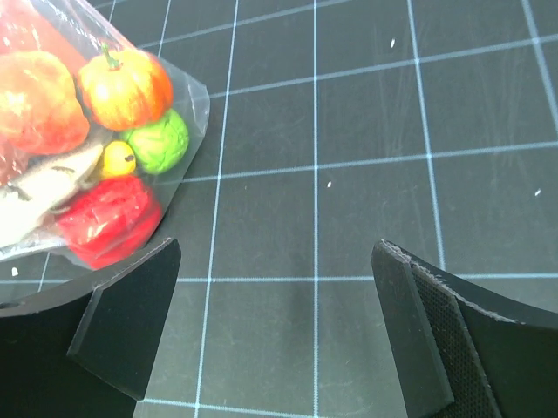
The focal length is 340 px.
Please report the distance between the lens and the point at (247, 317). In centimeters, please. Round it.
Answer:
31cm
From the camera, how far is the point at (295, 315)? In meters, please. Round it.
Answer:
0.30m
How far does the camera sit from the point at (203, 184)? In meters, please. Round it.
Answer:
0.37m
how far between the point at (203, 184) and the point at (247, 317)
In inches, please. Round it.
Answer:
6in
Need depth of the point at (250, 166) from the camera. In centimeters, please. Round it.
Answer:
36cm
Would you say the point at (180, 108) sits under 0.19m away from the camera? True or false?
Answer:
false
